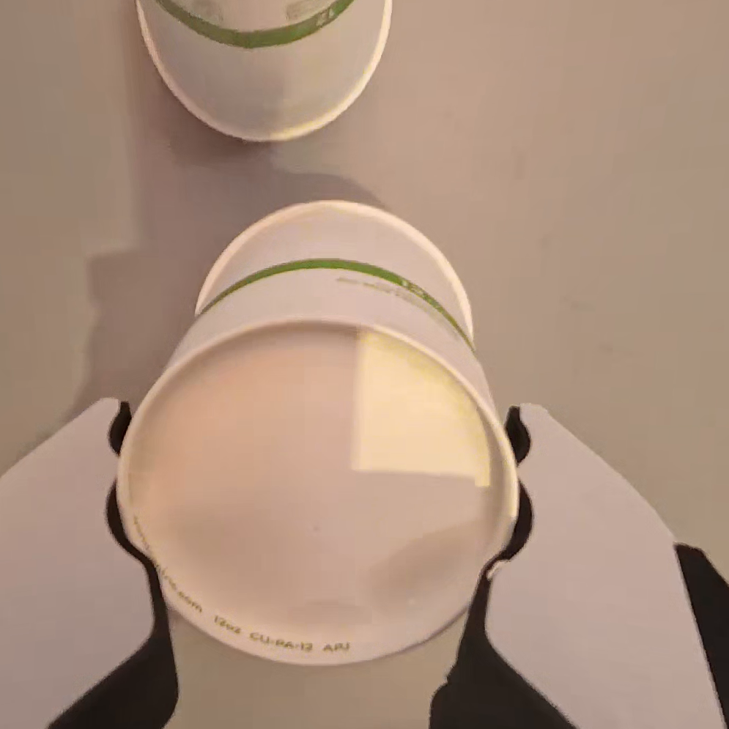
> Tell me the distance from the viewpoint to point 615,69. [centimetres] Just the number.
24.6
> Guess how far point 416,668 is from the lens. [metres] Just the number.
0.276
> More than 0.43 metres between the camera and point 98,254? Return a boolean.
False
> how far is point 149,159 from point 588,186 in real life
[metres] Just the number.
0.170
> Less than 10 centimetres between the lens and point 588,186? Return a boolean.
False
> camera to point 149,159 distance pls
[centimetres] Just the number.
22.9
